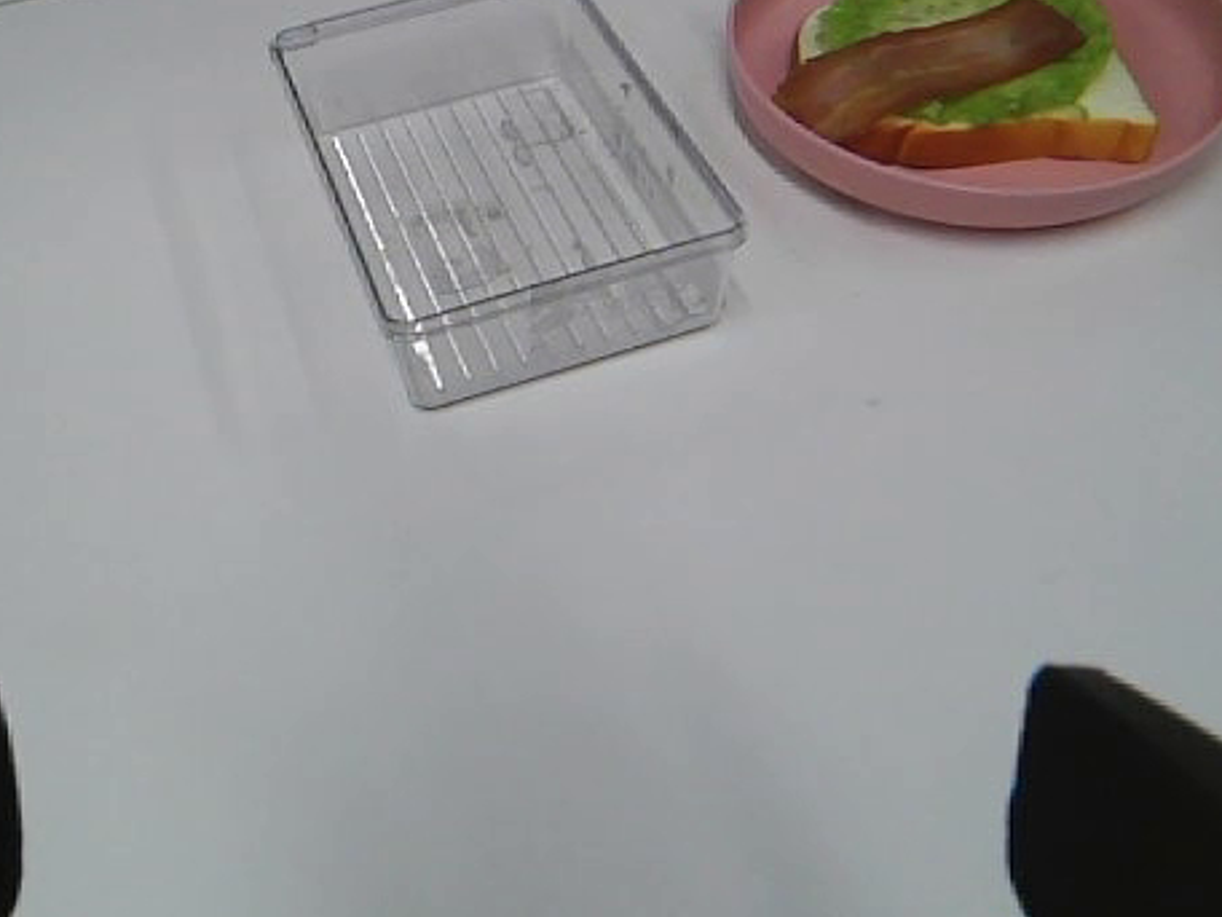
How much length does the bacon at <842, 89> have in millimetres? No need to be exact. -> 121 mm
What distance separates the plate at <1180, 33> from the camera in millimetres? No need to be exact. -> 566 mm
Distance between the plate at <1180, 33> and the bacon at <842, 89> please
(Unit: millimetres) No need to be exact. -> 158 mm
